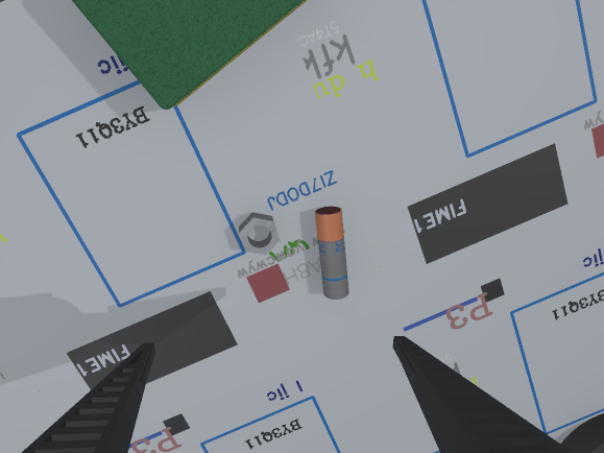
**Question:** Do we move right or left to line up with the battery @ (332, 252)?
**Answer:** Hmm, right.

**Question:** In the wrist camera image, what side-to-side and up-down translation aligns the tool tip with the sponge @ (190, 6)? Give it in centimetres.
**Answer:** The offset is 3.2 cm to the left and 12.3 cm up.

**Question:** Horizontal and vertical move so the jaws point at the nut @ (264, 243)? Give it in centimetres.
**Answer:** Approximately 0.1 cm to the left and 0.9 cm up.

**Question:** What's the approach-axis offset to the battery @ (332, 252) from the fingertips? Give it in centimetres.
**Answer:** The battery @ (332, 252) is 7.1 cm ahead.

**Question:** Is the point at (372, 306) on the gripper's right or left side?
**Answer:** Right for the point at (372, 306).

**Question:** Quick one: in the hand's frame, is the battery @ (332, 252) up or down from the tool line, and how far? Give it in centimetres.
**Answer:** Target offset 0.6 cm up.

